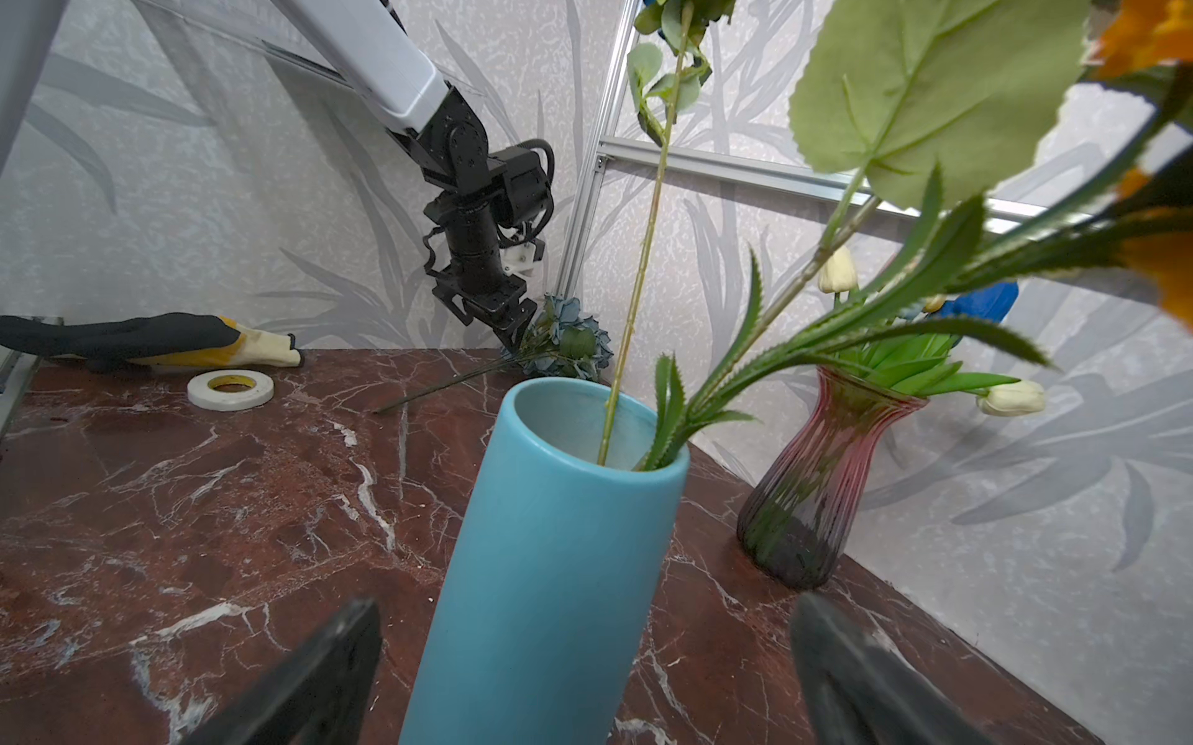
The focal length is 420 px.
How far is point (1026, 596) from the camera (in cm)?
44.3
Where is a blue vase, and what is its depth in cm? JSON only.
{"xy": [548, 547], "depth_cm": 12.8}
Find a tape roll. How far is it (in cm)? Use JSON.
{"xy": [230, 388], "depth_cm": 46.7}
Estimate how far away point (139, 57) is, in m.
0.459
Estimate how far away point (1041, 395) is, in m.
0.364
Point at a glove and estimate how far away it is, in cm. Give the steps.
Pixel: (148, 339)
Opposite edges: (151, 316), (151, 369)
Size in pixels = 369 - 316 = 53 px
Actual size: about 5.4 cm
Distance = focal length * actual size / size in pixels = 420 * 5.4 / 53 = 42.8 cm
